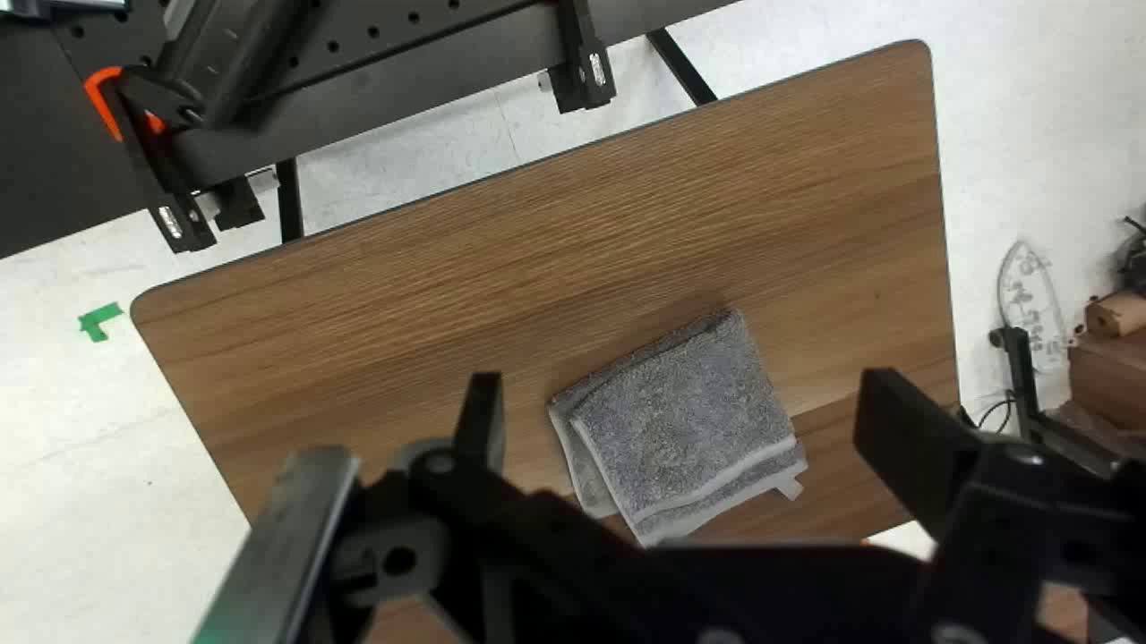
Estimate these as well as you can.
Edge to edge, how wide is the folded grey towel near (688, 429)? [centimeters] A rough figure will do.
20 cm
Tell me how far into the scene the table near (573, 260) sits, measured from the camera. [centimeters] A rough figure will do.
52 cm
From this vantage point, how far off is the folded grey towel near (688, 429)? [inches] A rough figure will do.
22 in
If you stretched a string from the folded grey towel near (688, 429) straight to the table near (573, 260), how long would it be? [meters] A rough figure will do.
0.18 m
